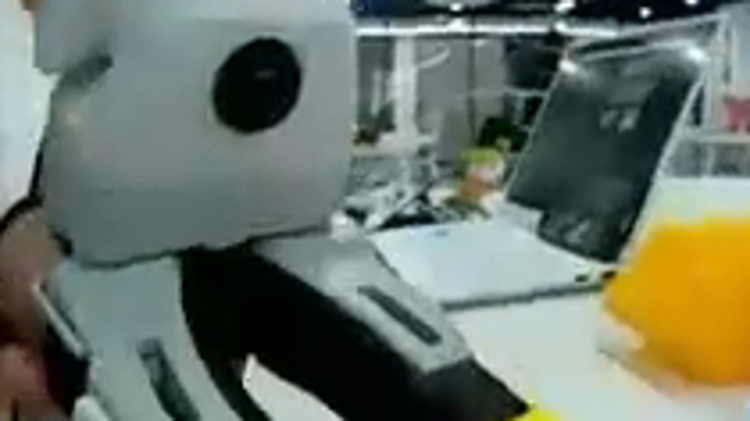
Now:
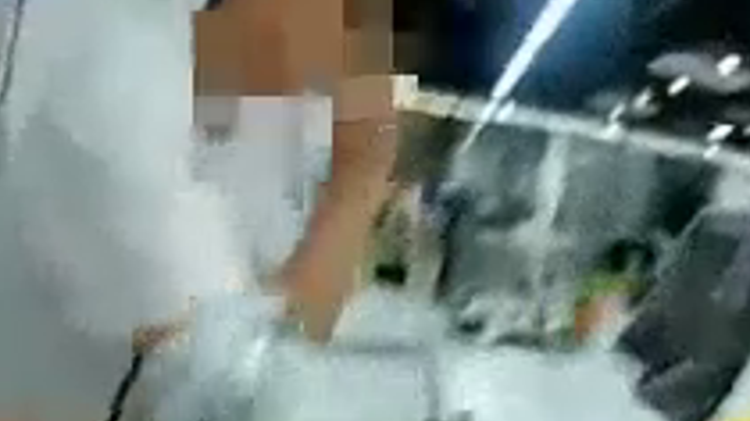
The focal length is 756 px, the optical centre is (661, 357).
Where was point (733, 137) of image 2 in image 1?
[578, 9]
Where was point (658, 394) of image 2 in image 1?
[564, 235]
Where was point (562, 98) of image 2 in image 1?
[400, 0]
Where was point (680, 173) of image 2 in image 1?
[532, 51]
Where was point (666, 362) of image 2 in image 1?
[562, 210]
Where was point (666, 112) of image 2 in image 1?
out of view
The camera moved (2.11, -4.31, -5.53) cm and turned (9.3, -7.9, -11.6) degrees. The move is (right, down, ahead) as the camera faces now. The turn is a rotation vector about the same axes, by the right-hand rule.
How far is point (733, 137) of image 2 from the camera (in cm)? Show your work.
In image 1: (578, 9)
Lens distortion: too large to triangulate
Depth ≈ 574.0 cm
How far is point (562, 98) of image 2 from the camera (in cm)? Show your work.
In image 1: (400, 0)
Lens distortion: too large to triangulate
Depth ≈ 573.3 cm
